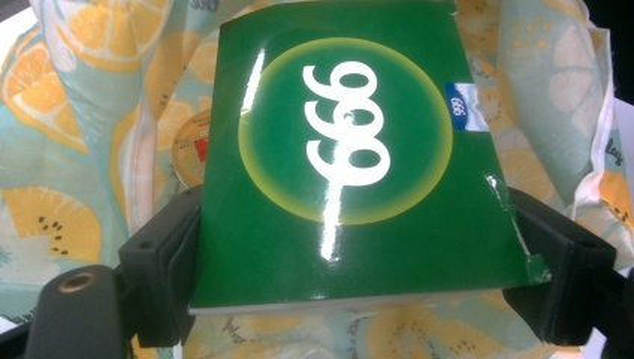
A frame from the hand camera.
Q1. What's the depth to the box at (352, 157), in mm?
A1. 68 mm

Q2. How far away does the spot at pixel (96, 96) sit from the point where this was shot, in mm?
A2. 86 mm

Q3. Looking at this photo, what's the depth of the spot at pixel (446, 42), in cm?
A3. 8.1 cm

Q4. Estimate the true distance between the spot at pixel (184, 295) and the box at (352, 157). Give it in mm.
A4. 44 mm

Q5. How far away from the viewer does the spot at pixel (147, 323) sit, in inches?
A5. 2.4 in

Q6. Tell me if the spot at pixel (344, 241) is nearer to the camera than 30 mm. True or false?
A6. false

